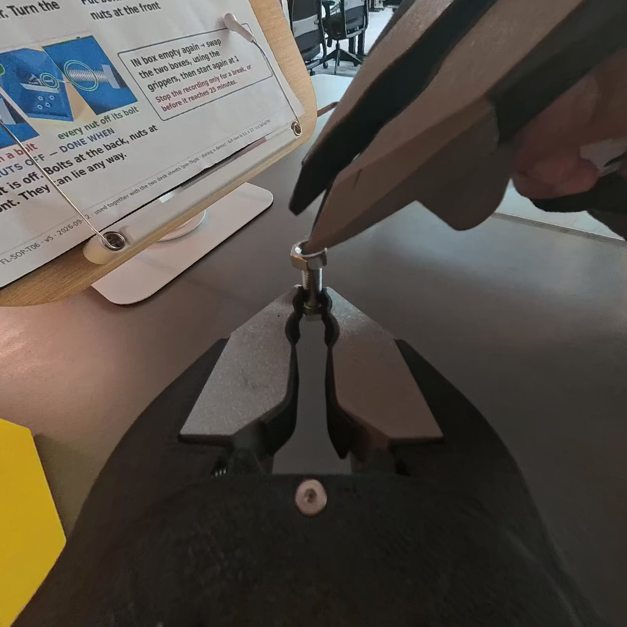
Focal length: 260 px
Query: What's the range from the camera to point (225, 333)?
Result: 22.8 cm
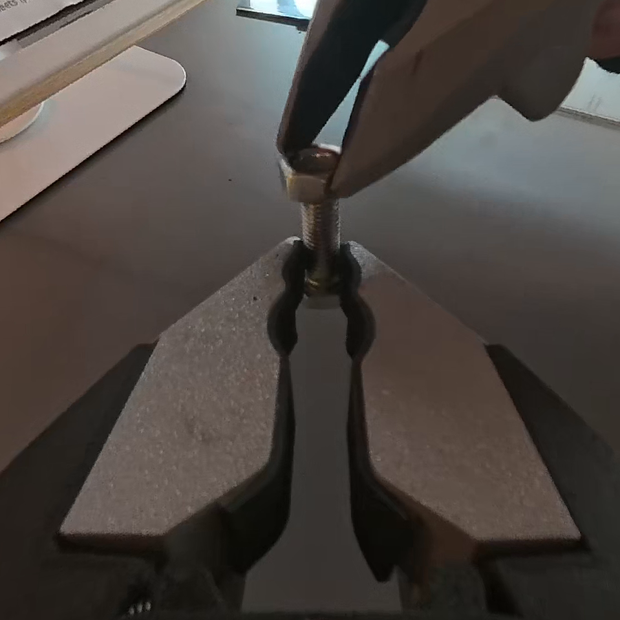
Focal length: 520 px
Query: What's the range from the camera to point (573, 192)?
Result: 28.7 cm
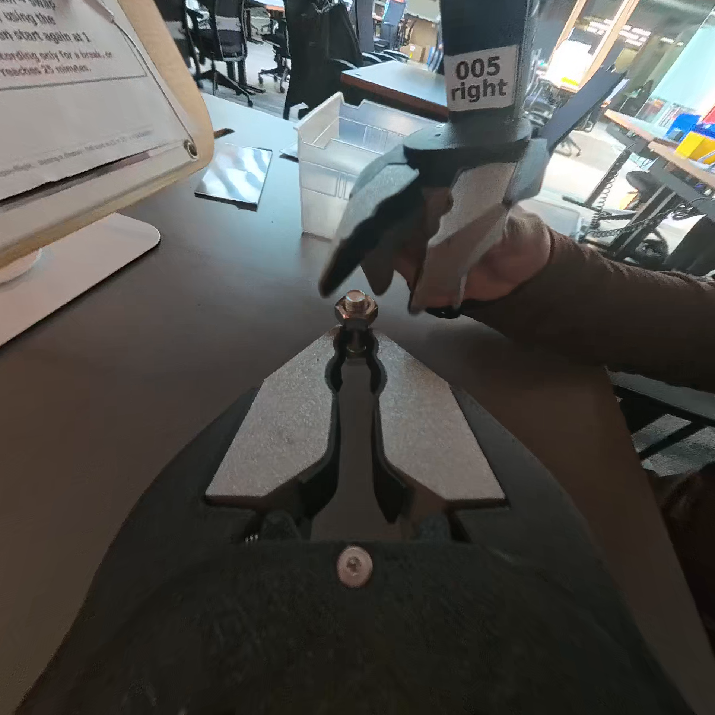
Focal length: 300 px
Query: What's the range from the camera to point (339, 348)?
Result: 11.9 cm
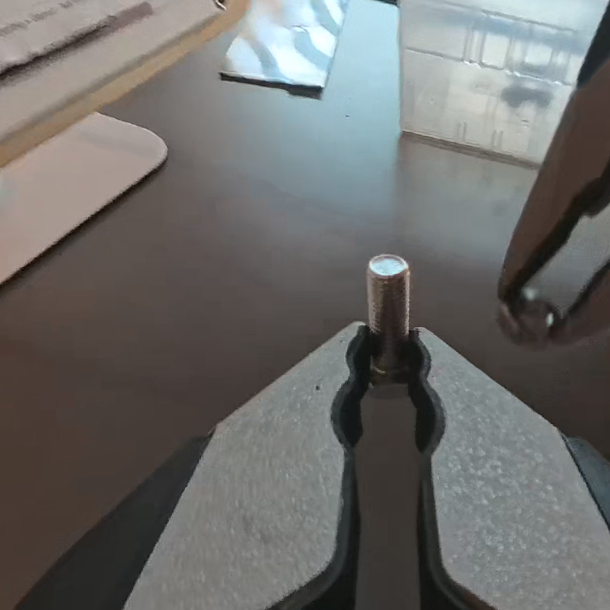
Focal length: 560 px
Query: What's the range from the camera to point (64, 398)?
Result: 23.2 cm
